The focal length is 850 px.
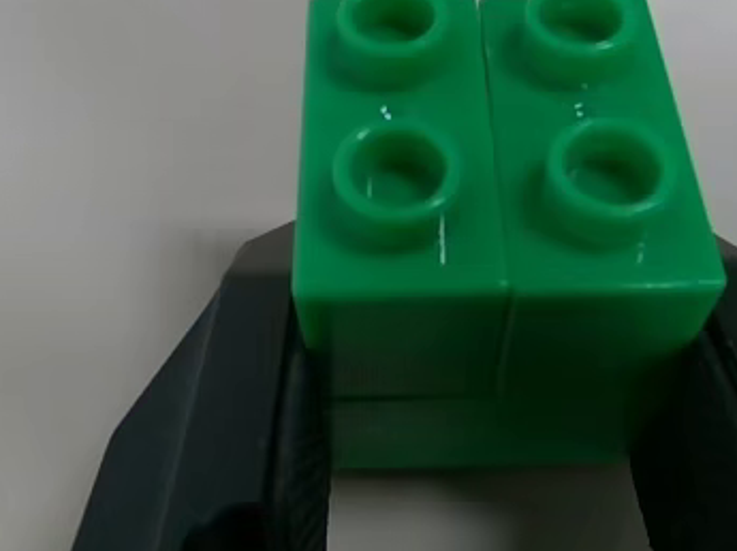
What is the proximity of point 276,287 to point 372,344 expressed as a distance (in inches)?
0.47

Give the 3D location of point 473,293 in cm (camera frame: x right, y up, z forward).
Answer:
(0.8, -0.1, 6.4)

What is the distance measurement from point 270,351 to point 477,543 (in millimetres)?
32

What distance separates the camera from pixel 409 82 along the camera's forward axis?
7.4 cm

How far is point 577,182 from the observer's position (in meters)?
0.069

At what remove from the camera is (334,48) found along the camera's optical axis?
0.078 metres

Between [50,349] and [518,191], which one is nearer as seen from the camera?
[518,191]

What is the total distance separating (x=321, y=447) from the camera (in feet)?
0.268

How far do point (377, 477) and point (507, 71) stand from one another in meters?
0.043

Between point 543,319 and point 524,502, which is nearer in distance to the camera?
point 543,319

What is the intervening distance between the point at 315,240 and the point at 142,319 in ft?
0.141

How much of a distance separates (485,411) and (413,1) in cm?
3.9

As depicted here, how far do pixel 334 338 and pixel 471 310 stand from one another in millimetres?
12

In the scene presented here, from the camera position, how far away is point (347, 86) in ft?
0.248

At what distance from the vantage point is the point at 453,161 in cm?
6.6

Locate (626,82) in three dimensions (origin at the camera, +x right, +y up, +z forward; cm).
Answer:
(2.3, 1.8, 7.5)

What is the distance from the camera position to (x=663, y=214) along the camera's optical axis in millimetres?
67

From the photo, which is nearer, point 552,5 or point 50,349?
point 552,5

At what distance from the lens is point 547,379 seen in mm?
75

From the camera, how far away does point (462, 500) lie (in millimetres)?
88

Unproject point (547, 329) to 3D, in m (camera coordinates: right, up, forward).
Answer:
(0.014, -0.004, 0.068)
